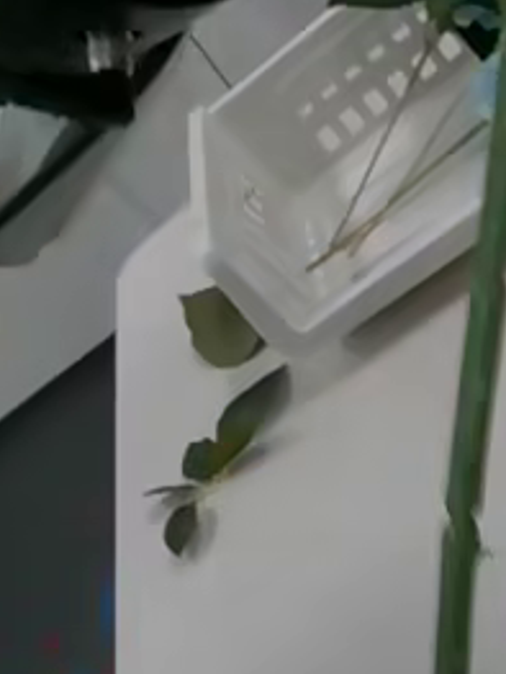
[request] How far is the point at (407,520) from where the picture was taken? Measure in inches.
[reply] Maybe 21.9 in.
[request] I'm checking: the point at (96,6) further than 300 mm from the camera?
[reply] No.
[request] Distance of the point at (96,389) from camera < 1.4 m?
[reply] No.
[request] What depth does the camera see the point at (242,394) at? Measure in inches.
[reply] Close to 29.5 in.
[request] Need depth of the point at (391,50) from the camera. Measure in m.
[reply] Depth: 0.852 m.
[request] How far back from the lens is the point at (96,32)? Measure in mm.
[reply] It's roughly 211 mm from the lens.
